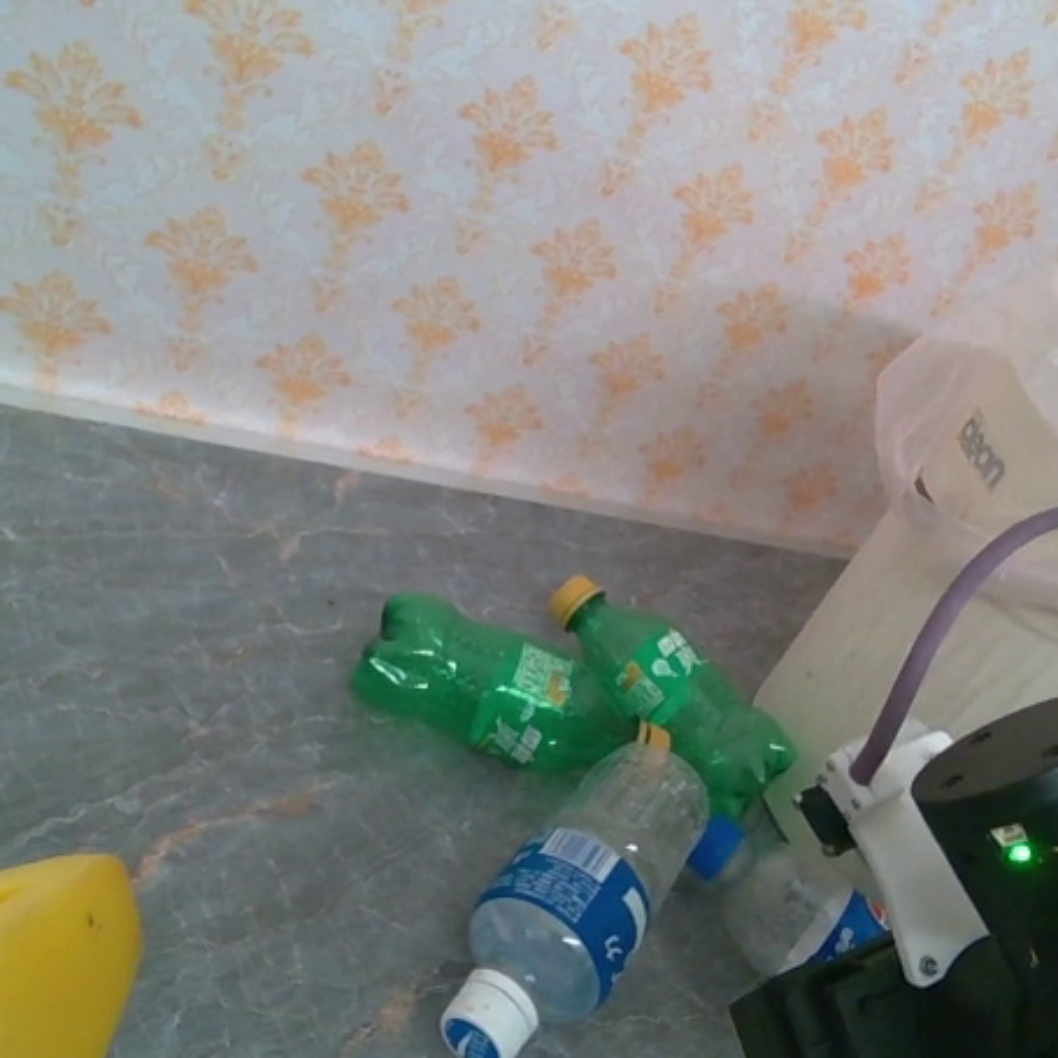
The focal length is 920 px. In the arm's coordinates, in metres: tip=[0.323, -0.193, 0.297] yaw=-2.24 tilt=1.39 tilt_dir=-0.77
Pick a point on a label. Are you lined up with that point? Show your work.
Label: at (563, 873)
Going straight down, the gripper lands: below the picture
Offset right in the picture ≈ 0.099 m
Offset up in the picture ≈ 0.159 m
Picture right, in the arm's axes = (cos(yaw), sin(yaw)) = (cos(-2.24), sin(-2.24)) = (-0.620, -0.784)
Picture up, in the arm's axes = (-sin(yaw), cos(yaw)) = (0.784, -0.620)
Move = offset right × picture right + offset up × picture up = 0.099 × (-0.620, -0.784) + 0.159 × (0.784, -0.620) = (0.063, -0.176) m
New position = tip + move = (0.323, -0.193) + (0.063, -0.176) = (0.386, -0.369) m
Length of the move = √(0.063² + (-0.176)²) = 0.187 m
Lined up (within 0.02 m)? 0.187 ≥ 0.02, so no
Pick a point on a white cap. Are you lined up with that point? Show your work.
White cap: at (491, 1017)
Going straight down, the gripper lands: below the picture
Offset right in the picture ≈ 0.080 m
Offset up in the picture ≈ 0.104 m
Picture right, in the arm's axes = (cos(yaw), sin(yaw)) = (cos(-2.24), sin(-2.24)) = (-0.620, -0.784)
Picture up, in the arm's axes = (-sin(yaw), cos(yaw)) = (0.784, -0.620)
Move = offset right × picture right + offset up × picture up = 0.080 × (-0.620, -0.784) + 0.104 × (0.784, -0.620) = (0.032, -0.127) m
New position = tip + move = (0.323, -0.193) + (0.032, -0.127) = (0.355, -0.320) m
Length of the move = √(0.032² + (-0.127)²) = 0.131 m
Lined up (within 0.02 m)? 0.131 ≥ 0.02, so no
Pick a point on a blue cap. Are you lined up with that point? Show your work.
Blue cap: at (724, 835)
Going straight down, the gripper lands: below the picture
Offset right in the picture ≈ 0.196 m
Offset up in the picture ≈ 0.219 m
Picture right, in the arm's axes = (cos(yaw), sin(yaw)) = (cos(-2.24), sin(-2.24)) = (-0.620, -0.784)
Picture up, in the arm's axes = (-sin(yaw), cos(yaw)) = (0.784, -0.620)
Move = offset right × picture right + offset up × picture up = 0.196 × (-0.620, -0.784) + 0.219 × (0.784, -0.620) = (0.050, -0.289) m
New position = tip + move = (0.323, -0.193) + (0.050, -0.289) = (0.373, -0.482) m
Length of the move = √(0.050² + (-0.289)²) = 0.293 m
Lined up (within 0.02 m)? 0.293 ≥ 0.02, so no
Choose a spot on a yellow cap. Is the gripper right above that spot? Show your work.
Yellow cap: at (580, 591)
Going straight down, the gripper lands: below the picture
Offset right in the picture ≈ 0.113 m
Offset up in the picture ≈ 0.356 m
Picture right, in the arm's axes = (cos(yaw), sin(yaw)) = (cos(-2.24), sin(-2.24)) = (-0.620, -0.784)
Picture up, in the arm's axes = (-sin(yaw), cos(yaw)) = (0.784, -0.620)
Move = offset right × picture right + offset up × picture up = 0.113 × (-0.620, -0.784) + 0.356 × (0.784, -0.620) = (0.209, -0.309) m
New position = tip + move = (0.323, -0.193) + (0.209, -0.309) = (0.532, -0.502) m
Length of the move = √(0.209² + (-0.309)²) = 0.373 m
Lined up (within 0.02 m)? 0.373 ≥ 0.02, so no
